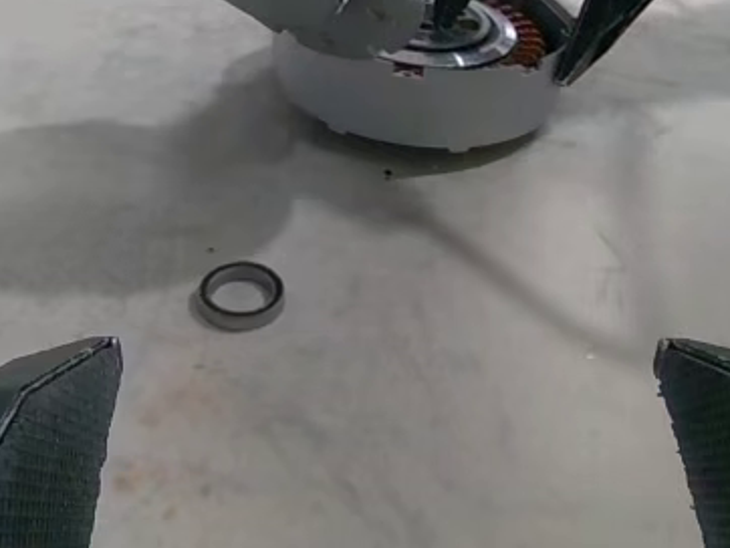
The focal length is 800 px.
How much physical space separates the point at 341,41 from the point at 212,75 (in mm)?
68

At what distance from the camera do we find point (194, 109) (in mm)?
256

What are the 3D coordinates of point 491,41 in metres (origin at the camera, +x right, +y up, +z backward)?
(0.039, 0.072, -0.250)

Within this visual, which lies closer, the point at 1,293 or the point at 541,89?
the point at 1,293

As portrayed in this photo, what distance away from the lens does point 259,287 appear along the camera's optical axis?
0.194m

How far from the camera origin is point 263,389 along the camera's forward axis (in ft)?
0.557

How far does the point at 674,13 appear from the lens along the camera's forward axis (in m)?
0.339

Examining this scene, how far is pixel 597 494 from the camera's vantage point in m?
0.156

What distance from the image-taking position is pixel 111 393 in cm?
10.4

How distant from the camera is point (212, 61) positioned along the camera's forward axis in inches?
11.08

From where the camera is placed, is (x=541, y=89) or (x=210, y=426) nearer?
(x=210, y=426)

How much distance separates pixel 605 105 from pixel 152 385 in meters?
0.185

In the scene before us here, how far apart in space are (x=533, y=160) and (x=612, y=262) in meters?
0.049

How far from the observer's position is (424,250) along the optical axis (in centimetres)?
21.0

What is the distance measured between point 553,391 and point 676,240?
0.235 ft

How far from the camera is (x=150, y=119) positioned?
24.9 centimetres

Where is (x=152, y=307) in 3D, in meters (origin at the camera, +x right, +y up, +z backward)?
(-0.051, -0.008, -0.186)

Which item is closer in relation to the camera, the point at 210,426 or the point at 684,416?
the point at 684,416

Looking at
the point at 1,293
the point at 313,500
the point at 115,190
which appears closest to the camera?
the point at 313,500

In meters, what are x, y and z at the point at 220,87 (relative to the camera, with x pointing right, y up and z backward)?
(-0.049, 0.063, -0.268)

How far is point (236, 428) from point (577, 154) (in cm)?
14.6

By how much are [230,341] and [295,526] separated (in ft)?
0.164

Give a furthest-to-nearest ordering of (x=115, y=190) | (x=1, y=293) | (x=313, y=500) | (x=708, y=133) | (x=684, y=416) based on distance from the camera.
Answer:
(x=708, y=133) → (x=115, y=190) → (x=1, y=293) → (x=313, y=500) → (x=684, y=416)
